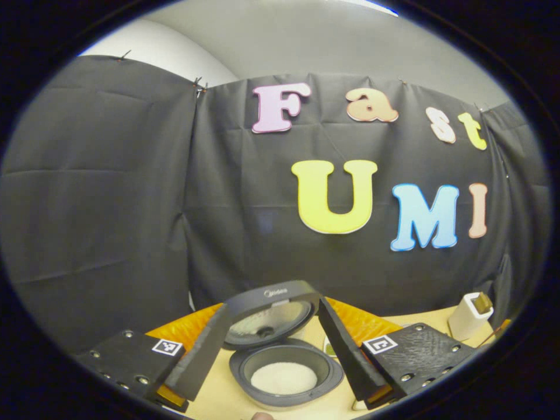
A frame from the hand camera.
lens-to-point at column 167, row 219 distance: 0.765 m
sensor-to-point at column 361, row 143 distance: 0.707 m
the point at column 429, row 181 compared to the point at column 245, row 130, nearer: The point at column 429, row 181
depth order the point at column 158, row 282 vs the point at column 386, row 324 - farther: The point at column 158, row 282
spatial distance the point at column 167, row 219 to the point at column 361, row 143: 0.966 m
the point at column 322, row 189 depth: 0.750 m
